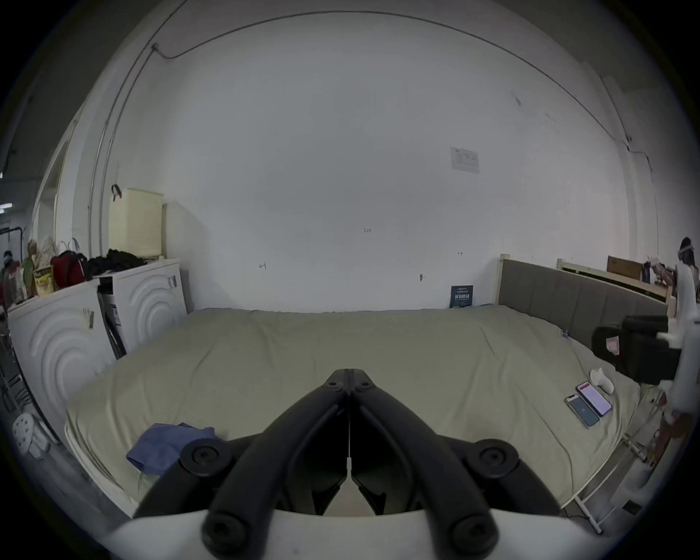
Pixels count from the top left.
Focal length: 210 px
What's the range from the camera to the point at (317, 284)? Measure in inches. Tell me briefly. The point at (317, 284) lies at roughly 48.9 in from the camera.
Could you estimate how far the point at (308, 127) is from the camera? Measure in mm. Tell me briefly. From where the picture was taken, the point at (308, 127) is about 1055 mm away.
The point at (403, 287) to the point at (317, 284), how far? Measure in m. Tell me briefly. Measured point to point, the point at (403, 287) and the point at (317, 284) are 0.531 m apart.
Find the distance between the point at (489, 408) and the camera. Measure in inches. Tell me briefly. From the lens, the point at (489, 408) is about 15.7 in away.
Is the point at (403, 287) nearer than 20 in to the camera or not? No.
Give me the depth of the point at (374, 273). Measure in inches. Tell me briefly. The estimated depth of the point at (374, 273) from the camera is 48.7 in.
